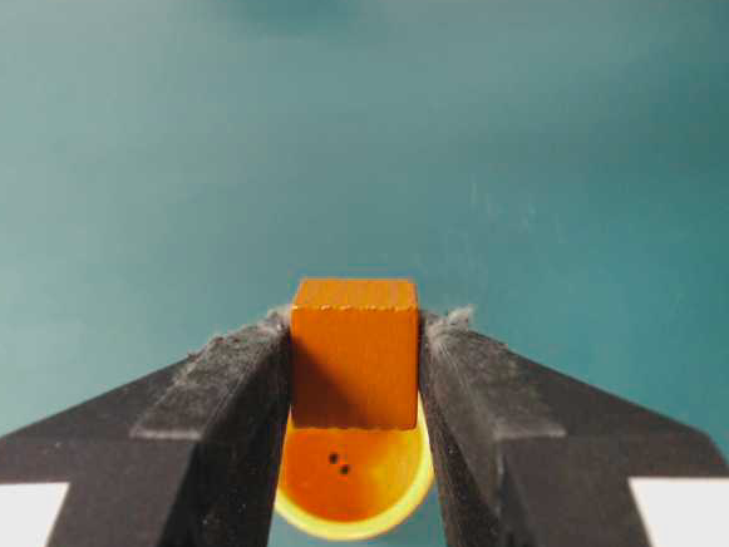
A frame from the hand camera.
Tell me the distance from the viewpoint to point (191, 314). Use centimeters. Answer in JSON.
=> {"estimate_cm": 34.3}
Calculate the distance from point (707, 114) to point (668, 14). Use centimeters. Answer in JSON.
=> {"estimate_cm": 5.9}
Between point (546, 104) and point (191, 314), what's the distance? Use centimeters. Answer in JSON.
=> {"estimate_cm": 19.3}
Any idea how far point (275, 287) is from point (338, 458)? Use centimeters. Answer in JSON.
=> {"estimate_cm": 7.8}
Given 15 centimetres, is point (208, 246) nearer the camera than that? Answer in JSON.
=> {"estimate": false}
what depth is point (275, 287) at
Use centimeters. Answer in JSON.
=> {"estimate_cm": 35.0}
